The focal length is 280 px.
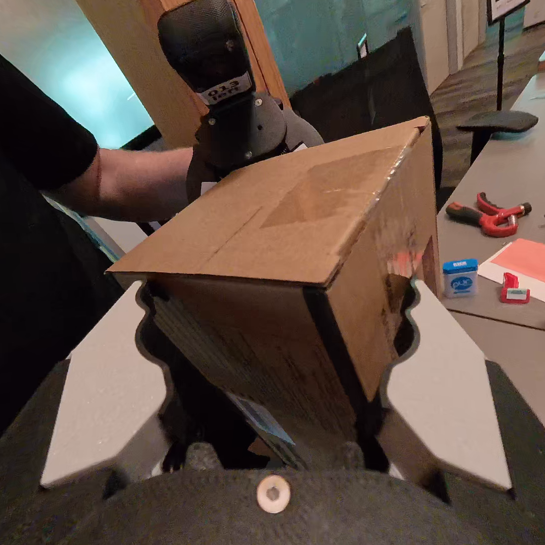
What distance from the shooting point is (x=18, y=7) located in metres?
1.33

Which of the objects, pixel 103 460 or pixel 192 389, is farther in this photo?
pixel 192 389

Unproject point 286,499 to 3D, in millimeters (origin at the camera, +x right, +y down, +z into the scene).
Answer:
(2, 41, 47)

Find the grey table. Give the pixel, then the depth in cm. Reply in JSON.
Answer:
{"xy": [543, 380], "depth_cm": 36.9}

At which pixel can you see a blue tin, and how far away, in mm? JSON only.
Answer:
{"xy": [460, 277], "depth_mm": 501}

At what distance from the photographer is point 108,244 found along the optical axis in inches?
64.35

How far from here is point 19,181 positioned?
29.0cm

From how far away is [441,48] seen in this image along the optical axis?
3.86m

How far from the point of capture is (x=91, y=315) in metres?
0.31

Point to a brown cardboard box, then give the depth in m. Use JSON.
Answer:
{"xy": [286, 230], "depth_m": 0.112}

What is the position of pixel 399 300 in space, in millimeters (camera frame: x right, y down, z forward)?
(60, 13, 131)

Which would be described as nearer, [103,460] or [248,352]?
[103,460]

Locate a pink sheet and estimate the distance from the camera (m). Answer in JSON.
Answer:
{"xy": [543, 263], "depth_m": 0.503}

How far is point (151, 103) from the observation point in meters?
0.51

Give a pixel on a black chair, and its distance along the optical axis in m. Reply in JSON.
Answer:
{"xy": [360, 106], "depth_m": 1.085}

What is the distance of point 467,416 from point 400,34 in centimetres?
133.4

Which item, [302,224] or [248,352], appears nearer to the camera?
[302,224]

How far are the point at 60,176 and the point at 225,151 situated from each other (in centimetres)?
26.7

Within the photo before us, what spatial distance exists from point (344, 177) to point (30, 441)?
0.13 metres

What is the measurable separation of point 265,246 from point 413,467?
8.0 centimetres

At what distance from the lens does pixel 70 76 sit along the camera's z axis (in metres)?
1.48

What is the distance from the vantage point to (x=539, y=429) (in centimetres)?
6.0
